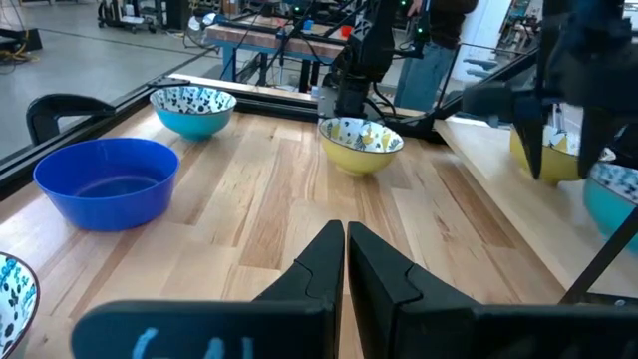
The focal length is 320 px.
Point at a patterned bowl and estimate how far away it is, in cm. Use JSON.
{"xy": [18, 279], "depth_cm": 18.5}
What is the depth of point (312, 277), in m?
0.066
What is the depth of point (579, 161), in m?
0.316
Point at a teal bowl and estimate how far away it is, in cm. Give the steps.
Location: (202, 120)
Edges: (157, 113), (231, 113)
Span in the image = 231 - 157 = 74 px
Physical span ≈ 9.9 cm
Distance = focal length × physical span / span in the image = 320 × 9.9 / 74 = 42.8 cm
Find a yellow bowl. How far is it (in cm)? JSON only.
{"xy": [371, 143], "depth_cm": 49.2}
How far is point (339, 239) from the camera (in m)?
0.089
